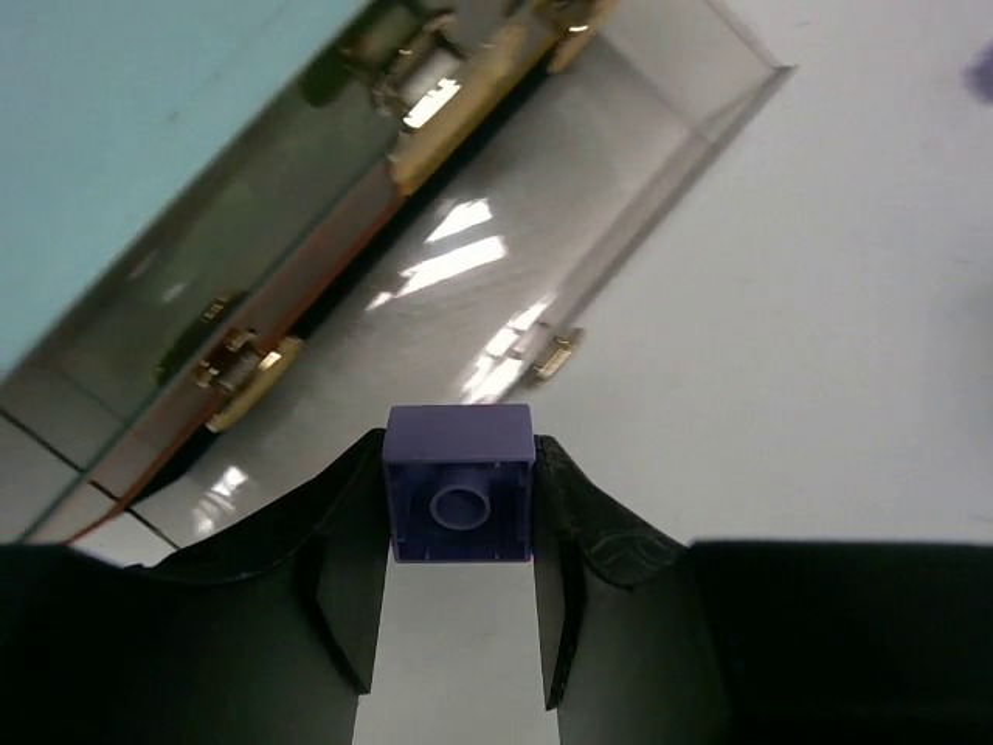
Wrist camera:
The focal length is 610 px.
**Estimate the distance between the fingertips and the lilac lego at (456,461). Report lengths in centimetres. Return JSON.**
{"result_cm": 2.3}

